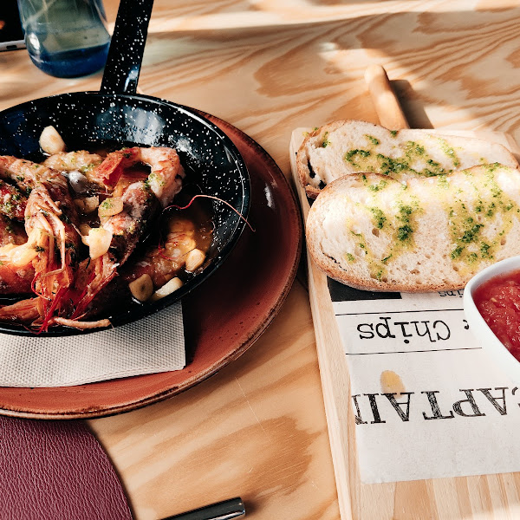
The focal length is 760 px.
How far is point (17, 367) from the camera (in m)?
0.426
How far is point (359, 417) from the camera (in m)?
0.420
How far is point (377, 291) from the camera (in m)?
0.485
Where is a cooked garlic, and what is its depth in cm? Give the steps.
Pixel: (167, 289)
Opposite edges: (152, 299), (181, 280)
Size in the image = sqrt((181 - 152)^2 + (299 - 280)^2) = 35 px
Real size ≈ 2.1 cm
Depth = focal length * real size / size in the image = 760 * 2.1 / 35 = 45.6 cm
